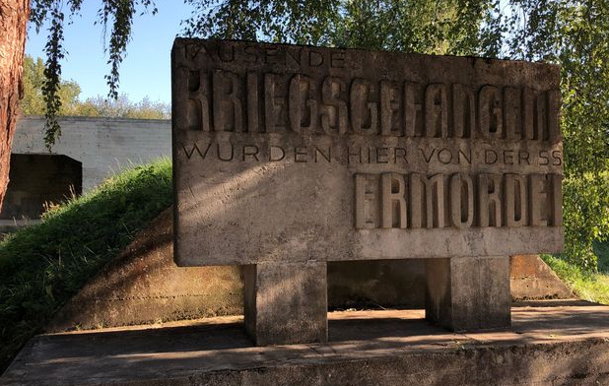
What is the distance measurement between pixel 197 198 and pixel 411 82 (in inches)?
81.4

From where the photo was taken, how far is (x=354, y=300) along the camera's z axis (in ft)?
21.5

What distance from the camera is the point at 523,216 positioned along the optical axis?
494 cm

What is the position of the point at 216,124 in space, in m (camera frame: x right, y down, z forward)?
(-0.68, -0.52, 4.25)

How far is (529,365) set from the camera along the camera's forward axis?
14.2 ft

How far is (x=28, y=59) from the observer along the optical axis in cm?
3975

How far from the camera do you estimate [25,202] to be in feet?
74.5

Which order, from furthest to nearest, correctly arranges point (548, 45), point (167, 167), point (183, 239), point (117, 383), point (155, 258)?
point (167, 167)
point (548, 45)
point (155, 258)
point (183, 239)
point (117, 383)

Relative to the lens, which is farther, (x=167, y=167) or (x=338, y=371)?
(x=167, y=167)

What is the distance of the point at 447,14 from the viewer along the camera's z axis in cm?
1057

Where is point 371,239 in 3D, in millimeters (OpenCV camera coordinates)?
(549, 387, 4567)

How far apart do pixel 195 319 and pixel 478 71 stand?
3.83 metres

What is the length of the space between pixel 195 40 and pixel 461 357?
10.4ft

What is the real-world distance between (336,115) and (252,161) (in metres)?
0.81

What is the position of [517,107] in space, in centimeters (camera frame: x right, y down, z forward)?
(192, -77, 502)

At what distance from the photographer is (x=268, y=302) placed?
438 cm

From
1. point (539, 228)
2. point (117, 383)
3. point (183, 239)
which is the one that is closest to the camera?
point (117, 383)

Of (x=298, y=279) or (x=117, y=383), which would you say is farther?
(x=298, y=279)

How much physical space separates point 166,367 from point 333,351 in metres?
1.25

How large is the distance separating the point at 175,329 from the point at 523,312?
3631 millimetres

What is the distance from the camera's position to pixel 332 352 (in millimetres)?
4194

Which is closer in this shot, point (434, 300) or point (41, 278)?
point (434, 300)

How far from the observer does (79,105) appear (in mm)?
48028
